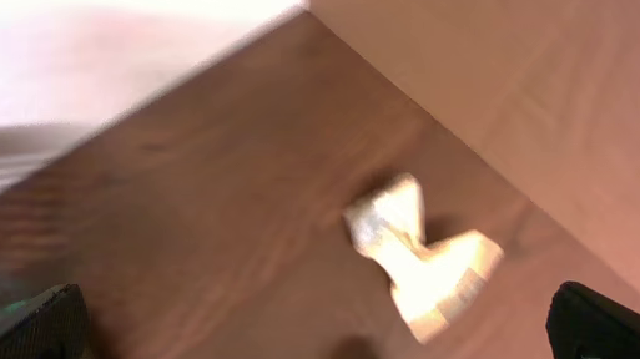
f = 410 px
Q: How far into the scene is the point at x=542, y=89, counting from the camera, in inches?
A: 18.8 inches
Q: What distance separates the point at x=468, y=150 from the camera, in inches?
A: 25.7 inches
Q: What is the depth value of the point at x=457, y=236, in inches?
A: 23.3 inches
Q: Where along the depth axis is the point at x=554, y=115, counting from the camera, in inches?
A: 19.1 inches
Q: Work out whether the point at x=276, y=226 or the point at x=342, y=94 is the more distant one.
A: The point at x=342, y=94
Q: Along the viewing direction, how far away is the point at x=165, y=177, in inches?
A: 24.2 inches
